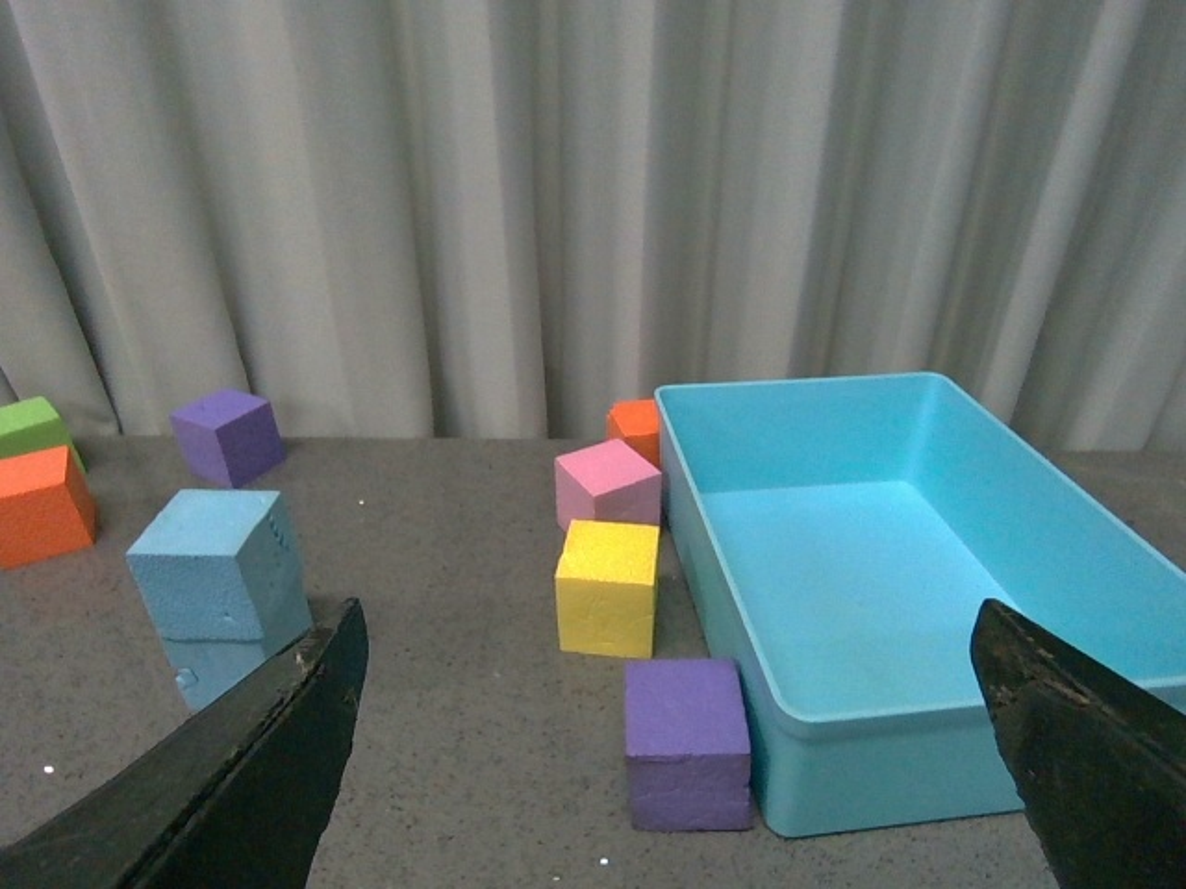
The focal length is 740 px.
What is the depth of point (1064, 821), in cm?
8.2
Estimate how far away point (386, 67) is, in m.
0.575
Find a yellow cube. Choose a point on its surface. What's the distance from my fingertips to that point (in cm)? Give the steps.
Where the fingertips would meet: pixel (652, 619), depth ≈ 10.0 cm
Yellow cube: pixel (606, 573), depth ≈ 43.9 cm
Forward = object depth - fingertip depth = 43.9 - 10.0 = 33.9 cm
Right of the fingertips ≈ 0.0 cm
Down from the fingertips ≈ 4.9 cm
Straight-line distance = √(forward² + right² + down²) = √(33.9² + 0.0² + 4.9²) = 34.3 cm
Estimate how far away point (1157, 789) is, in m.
0.070
